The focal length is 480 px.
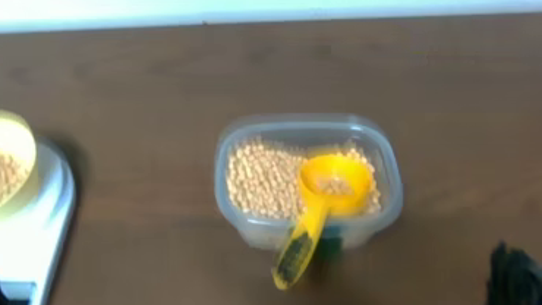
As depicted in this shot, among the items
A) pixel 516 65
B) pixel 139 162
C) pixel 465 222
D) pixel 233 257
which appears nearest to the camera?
pixel 233 257

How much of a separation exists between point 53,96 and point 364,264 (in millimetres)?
429

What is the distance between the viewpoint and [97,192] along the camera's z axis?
489mm

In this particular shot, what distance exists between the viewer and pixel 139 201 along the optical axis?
48.3 cm

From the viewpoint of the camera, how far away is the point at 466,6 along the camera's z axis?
2.334 feet

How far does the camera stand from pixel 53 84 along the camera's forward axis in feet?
1.984

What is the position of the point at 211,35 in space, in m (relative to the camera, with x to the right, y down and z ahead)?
(-0.086, -0.168, 0.679)

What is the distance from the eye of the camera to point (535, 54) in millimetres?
665

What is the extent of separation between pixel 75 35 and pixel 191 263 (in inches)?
16.53

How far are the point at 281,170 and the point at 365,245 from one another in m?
0.105

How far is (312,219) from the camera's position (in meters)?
0.387

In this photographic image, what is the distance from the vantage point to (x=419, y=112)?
1.914 ft

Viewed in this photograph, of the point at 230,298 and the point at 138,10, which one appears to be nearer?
the point at 230,298

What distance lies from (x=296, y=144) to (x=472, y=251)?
0.188 metres

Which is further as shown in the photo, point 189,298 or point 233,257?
point 233,257

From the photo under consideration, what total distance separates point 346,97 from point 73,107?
1.115ft

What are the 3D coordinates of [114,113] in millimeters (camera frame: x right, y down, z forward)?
(-192, -48, 570)

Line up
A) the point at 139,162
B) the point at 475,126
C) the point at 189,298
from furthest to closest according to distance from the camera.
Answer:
1. the point at 475,126
2. the point at 139,162
3. the point at 189,298

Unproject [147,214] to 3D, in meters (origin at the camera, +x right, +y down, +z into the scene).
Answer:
(-0.125, 0.063, 0.473)

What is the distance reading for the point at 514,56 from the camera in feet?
2.169

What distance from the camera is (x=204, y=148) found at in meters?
0.534

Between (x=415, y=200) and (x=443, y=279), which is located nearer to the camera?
(x=443, y=279)

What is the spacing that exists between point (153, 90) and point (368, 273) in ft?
1.126
